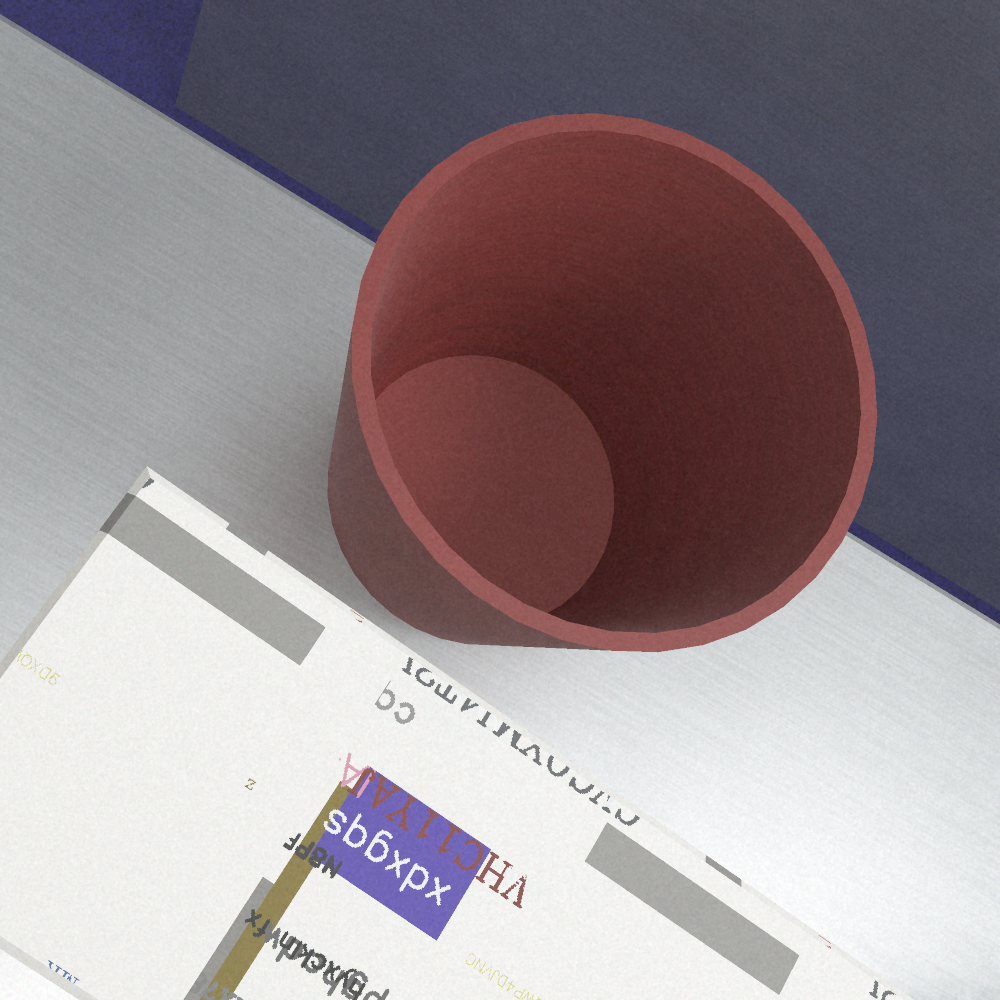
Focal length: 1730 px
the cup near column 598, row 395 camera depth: 352 mm.
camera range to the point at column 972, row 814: 369 mm.
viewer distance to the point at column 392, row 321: 310 mm.
